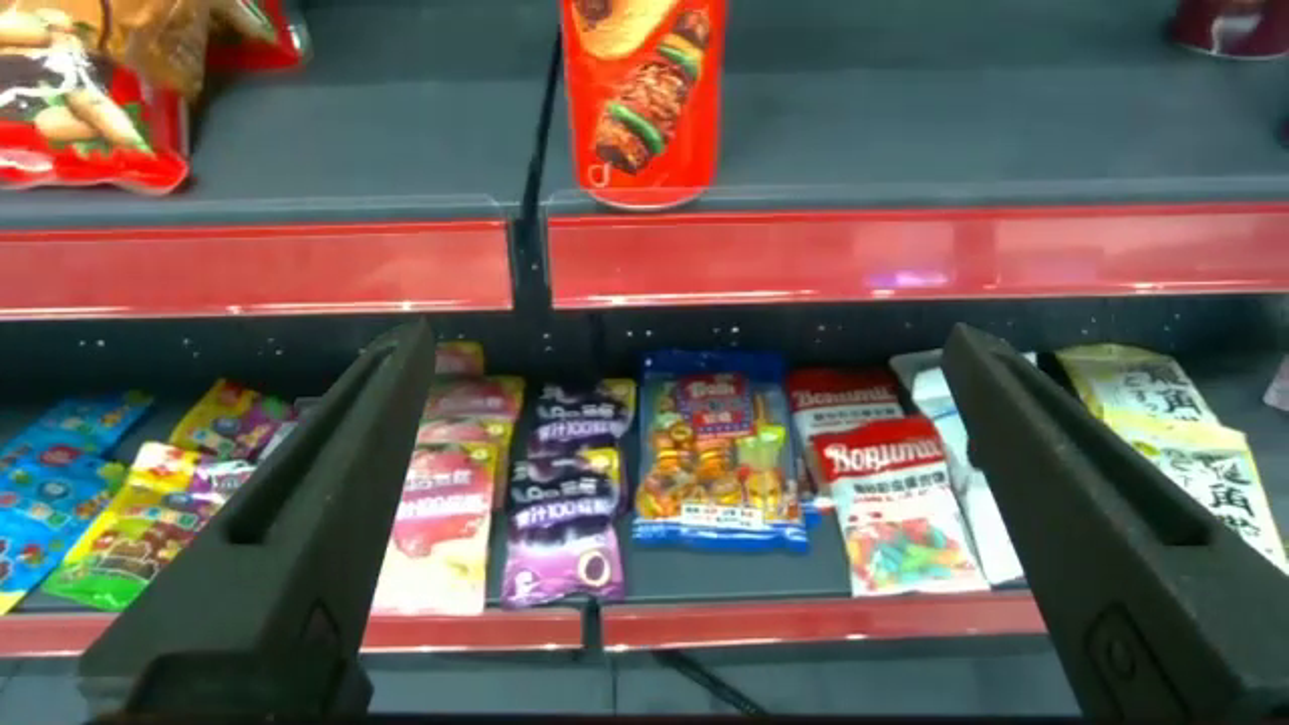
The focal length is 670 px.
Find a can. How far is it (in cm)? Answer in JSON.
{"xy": [641, 43], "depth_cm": 23.9}
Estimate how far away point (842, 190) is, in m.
0.294
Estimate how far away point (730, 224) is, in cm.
28.8
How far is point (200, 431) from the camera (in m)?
0.717
